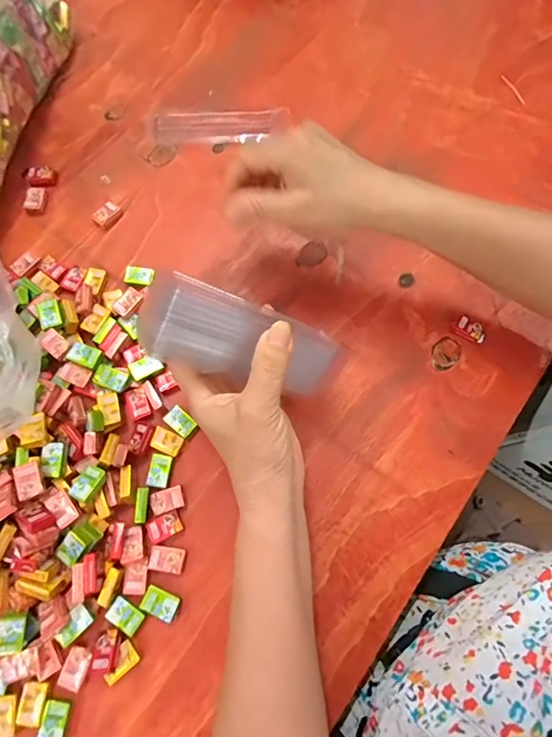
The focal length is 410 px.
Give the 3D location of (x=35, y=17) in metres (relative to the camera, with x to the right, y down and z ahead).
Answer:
(-0.237, -0.345, 0.405)

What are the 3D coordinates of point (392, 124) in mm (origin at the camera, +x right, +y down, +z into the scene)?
(127, -264, 446)

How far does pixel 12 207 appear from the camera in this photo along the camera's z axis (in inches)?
15.60

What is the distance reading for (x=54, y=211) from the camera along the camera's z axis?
15.81 inches

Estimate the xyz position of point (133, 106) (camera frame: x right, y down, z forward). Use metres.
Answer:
(-0.154, -0.283, 0.444)

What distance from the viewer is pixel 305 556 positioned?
267 mm

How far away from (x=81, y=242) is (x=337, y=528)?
0.346 m

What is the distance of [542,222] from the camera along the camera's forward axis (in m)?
0.271

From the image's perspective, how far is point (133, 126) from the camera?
1.418 feet

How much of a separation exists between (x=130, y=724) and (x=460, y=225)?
0.411 metres

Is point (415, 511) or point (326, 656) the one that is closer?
point (326, 656)

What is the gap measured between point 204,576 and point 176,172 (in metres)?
0.375

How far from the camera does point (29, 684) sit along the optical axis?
0.281m

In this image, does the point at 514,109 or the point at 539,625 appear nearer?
the point at 539,625

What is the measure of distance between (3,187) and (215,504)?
36.8 cm

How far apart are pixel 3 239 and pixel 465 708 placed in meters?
0.495

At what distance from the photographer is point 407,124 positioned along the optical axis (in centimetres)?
44.5

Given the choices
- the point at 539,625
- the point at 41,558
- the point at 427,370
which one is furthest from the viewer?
the point at 427,370

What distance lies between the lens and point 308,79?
460 mm

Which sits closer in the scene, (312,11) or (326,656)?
(326,656)

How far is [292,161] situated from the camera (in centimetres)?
28.1

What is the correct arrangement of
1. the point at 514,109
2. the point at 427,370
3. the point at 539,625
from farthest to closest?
the point at 514,109 → the point at 427,370 → the point at 539,625

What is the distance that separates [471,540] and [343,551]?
0.539 feet
